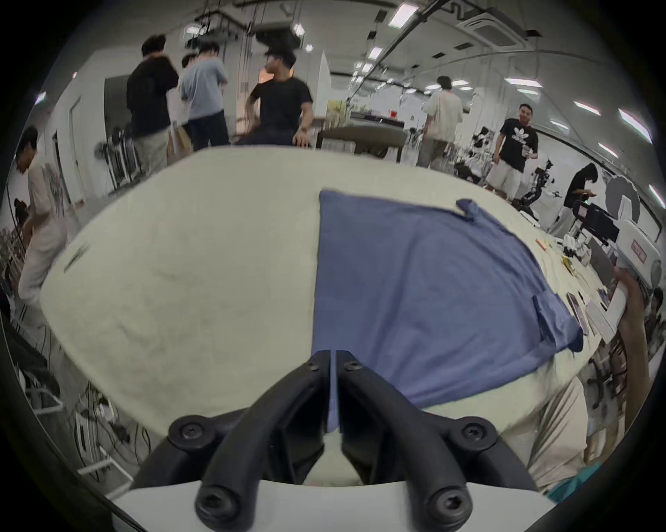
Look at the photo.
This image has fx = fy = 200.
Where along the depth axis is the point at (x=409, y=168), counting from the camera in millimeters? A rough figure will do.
around 894 millimetres
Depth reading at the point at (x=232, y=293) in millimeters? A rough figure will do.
around 238 millimetres
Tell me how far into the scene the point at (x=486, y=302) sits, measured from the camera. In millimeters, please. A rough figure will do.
around 281 millimetres
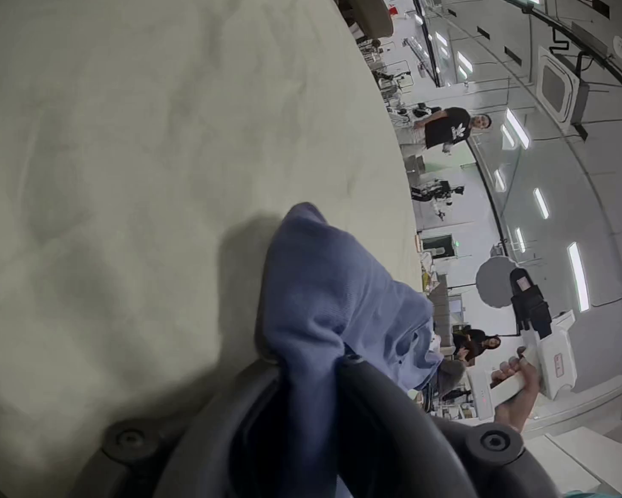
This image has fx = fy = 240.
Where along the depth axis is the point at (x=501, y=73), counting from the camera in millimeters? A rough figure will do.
around 4436 millimetres
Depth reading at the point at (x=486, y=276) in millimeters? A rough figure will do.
around 3198 millimetres
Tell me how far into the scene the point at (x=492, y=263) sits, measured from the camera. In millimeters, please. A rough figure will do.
around 3168 millimetres
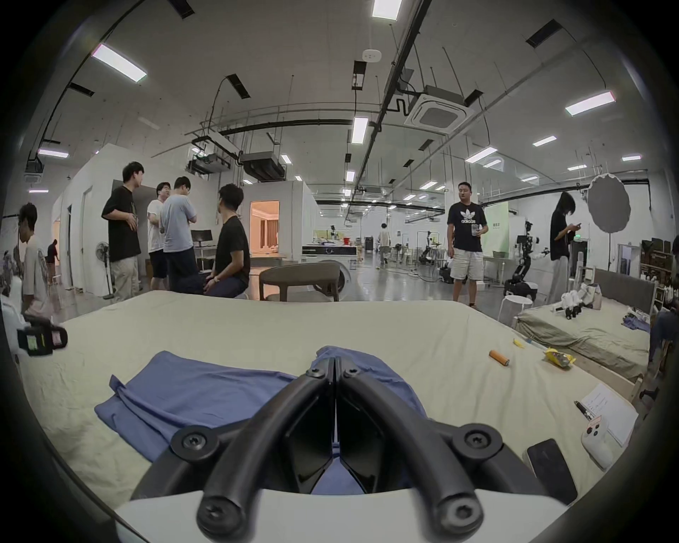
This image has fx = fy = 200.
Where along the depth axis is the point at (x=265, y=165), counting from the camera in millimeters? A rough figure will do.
around 5280 millimetres
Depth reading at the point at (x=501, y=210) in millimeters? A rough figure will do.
around 3875 millimetres
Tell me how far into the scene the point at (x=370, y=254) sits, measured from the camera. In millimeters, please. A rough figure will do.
around 7557 millimetres
